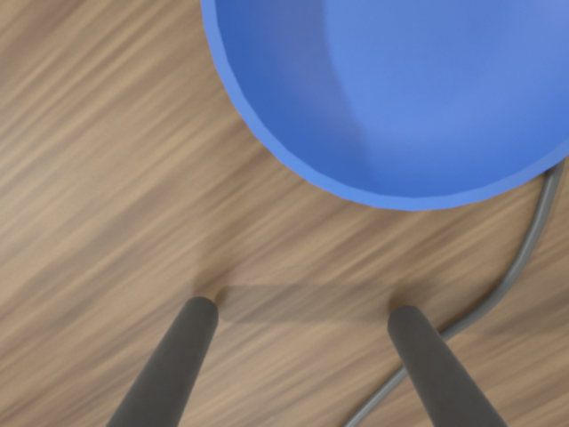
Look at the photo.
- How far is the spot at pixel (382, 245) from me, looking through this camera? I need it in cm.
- Close to 10.4 centimeters.
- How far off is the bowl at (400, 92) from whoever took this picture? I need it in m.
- The bowl at (400, 92) sits about 0.090 meters away.
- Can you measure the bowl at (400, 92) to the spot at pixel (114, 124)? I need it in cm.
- approx 8.5 centimeters
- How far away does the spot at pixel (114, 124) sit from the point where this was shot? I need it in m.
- Estimated at 0.100 meters.
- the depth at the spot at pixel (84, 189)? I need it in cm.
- Close to 10.5 centimeters.
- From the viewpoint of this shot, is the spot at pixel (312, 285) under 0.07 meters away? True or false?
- false
